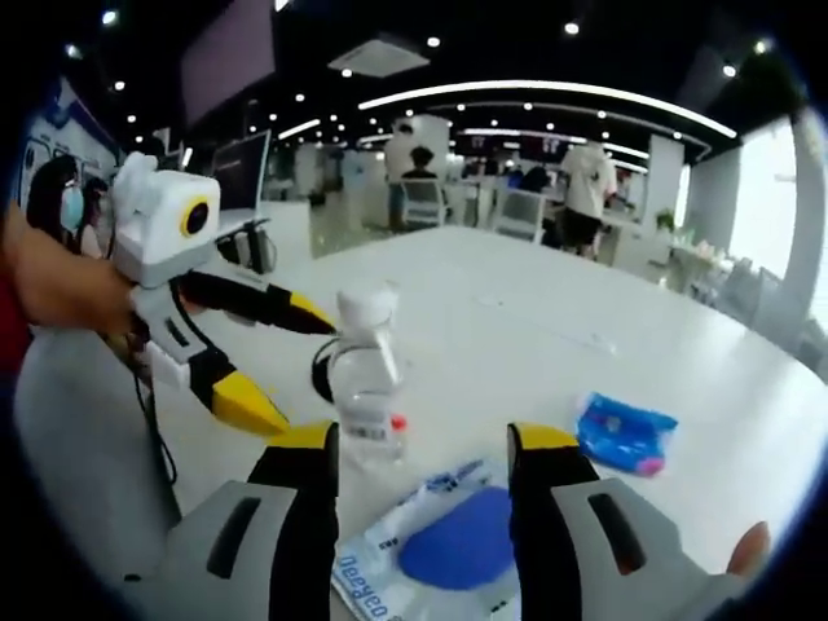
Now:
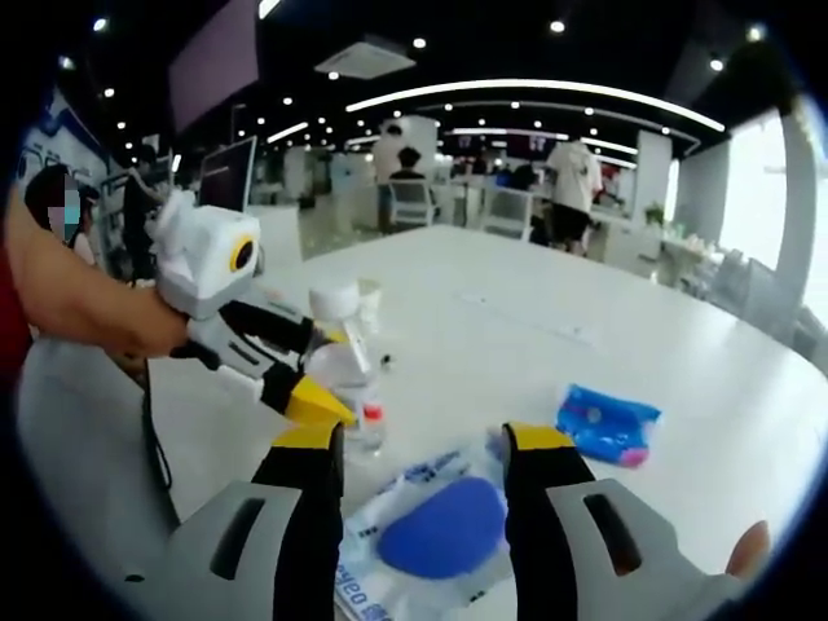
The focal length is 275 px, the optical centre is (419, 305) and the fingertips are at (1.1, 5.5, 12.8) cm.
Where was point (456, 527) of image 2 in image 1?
[478, 537]
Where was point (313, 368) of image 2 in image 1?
[337, 373]
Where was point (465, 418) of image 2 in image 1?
[483, 426]
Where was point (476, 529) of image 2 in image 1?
[499, 539]
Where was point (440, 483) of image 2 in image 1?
[462, 493]
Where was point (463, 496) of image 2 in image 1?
[486, 505]
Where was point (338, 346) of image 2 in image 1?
[365, 352]
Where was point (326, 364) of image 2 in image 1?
[352, 370]
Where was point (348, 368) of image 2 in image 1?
[376, 375]
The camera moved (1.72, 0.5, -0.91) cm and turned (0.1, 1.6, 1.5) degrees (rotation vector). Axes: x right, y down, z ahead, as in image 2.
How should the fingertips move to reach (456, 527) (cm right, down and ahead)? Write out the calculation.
Same point in image 1: (478, 537)
Lens distortion: too large to triangulate
Depth ≈ 15.9 cm
Right of the camera ≈ 2.8 cm
Down from the camera ≈ 17.1 cm
From the fingertips = (right, down, depth) − fingertips = (2.8, 17.1, 15.9) − (1.1, 5.5, 12.8) = (1.7, 11.6, 3.1) cm
Between the fingers? no
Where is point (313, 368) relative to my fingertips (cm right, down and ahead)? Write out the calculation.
Same point in image 1: (337, 373)
Lens distortion: too large to triangulate
Depth ≈ 17.7 cm
Right of the camera ≈ -7.3 cm
Down from the camera ≈ 4.4 cm
From the fingertips = (right, down, depth) − fingertips = (-7.3, 4.4, 17.7) − (1.1, 5.5, 12.8) = (-8.4, -1.1, 4.9) cm
Between the fingers? no
